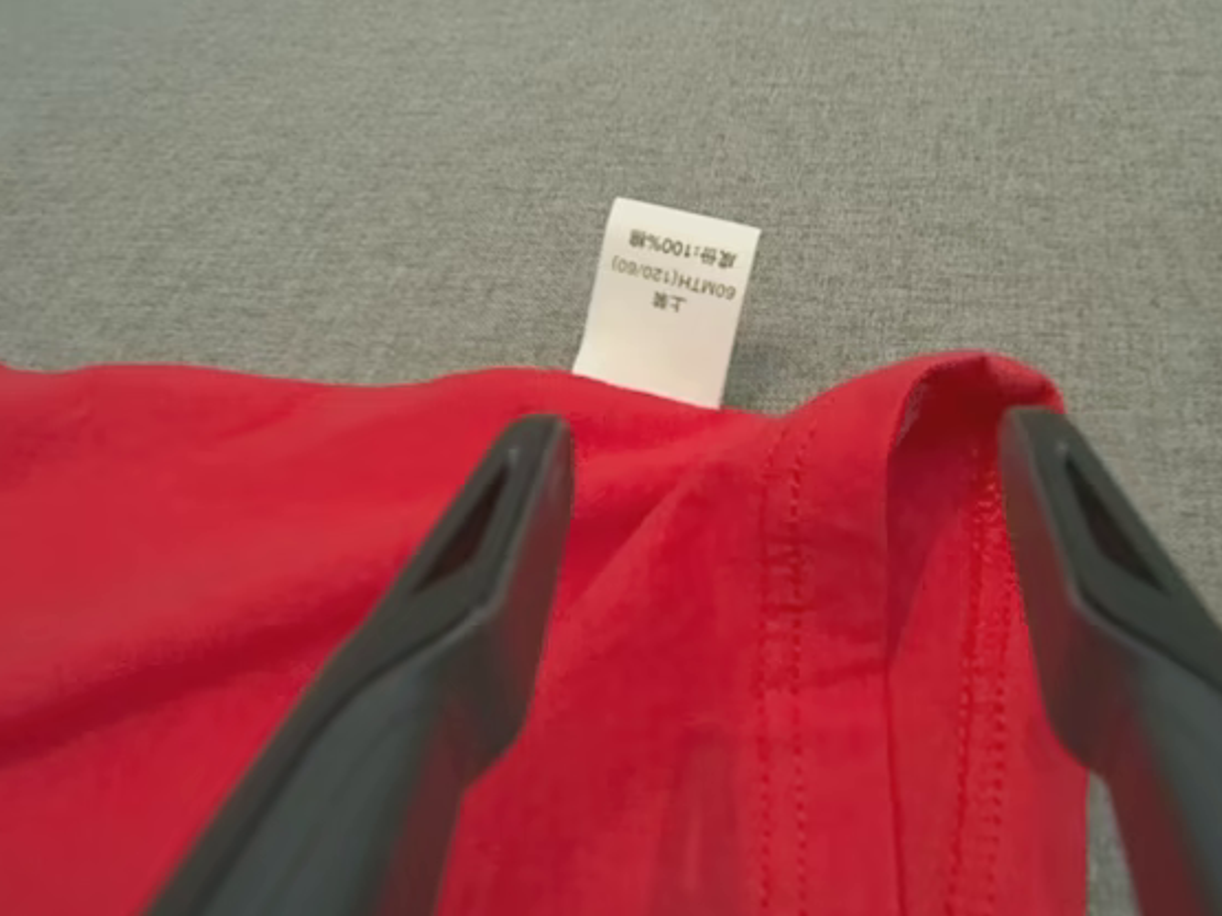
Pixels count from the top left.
**Question:** Would you say the white label seen at <666, 302> is wider than 0.01 m? Write 1 for yes and 0 for no.
**Answer:** 1

**Question:** Now find how far the white label seen at <666, 302> is from the red jersey seen at <1, 604>. Use m. Roughly is fine. Digits only.
**Answer:** 0.11

**Question:** please estimate depth for the red jersey seen at <1, 604>
Use m. Roughly is fine. Digits only.
**Answer:** 0.17

